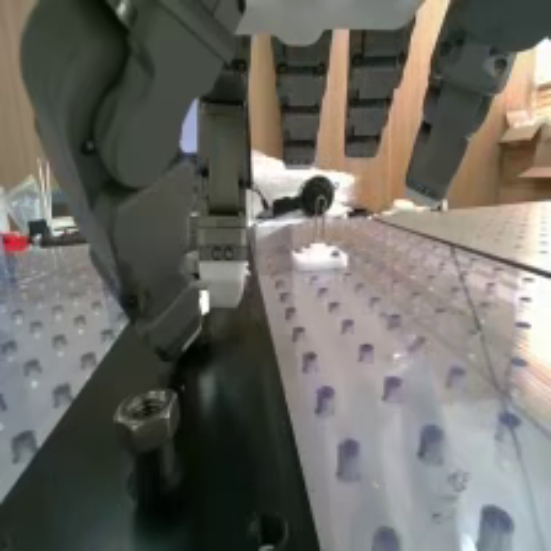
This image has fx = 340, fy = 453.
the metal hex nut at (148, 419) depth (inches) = 2.8
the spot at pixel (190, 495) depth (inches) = 2.9
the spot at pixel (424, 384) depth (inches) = 4.7
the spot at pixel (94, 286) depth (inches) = 10.3
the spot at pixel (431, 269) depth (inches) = 9.5
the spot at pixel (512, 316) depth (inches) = 6.4
